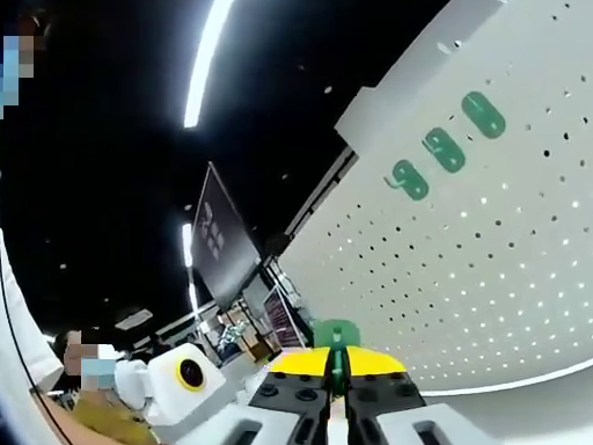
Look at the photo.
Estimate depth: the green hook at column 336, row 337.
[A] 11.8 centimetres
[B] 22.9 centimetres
[A]
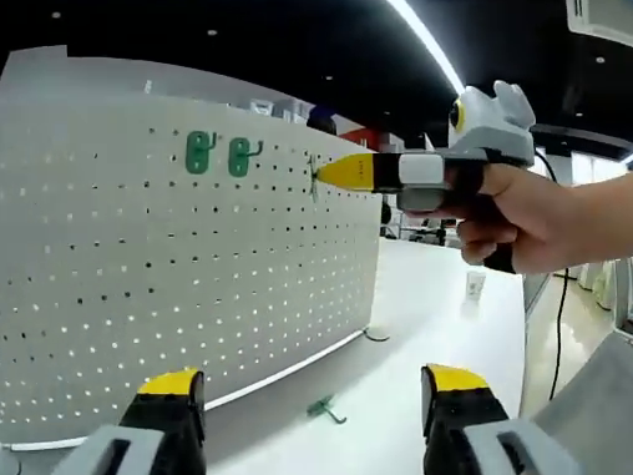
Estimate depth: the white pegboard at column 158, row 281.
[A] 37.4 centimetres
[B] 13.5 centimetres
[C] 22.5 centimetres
[C]
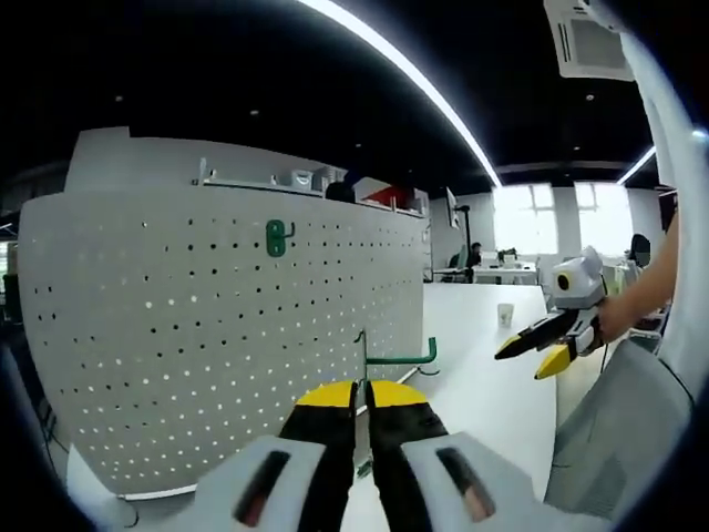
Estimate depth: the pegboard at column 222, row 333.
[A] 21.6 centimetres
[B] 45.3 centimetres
[A]
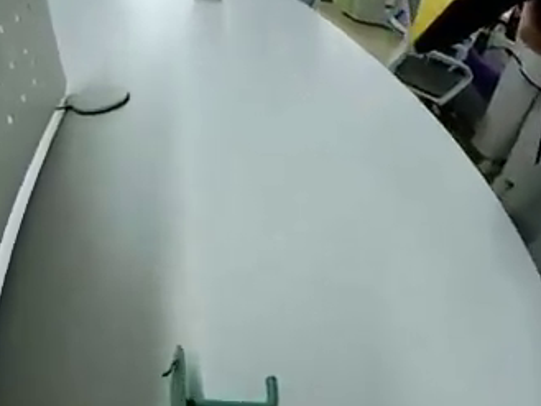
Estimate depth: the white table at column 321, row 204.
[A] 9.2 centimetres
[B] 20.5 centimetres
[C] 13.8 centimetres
[B]
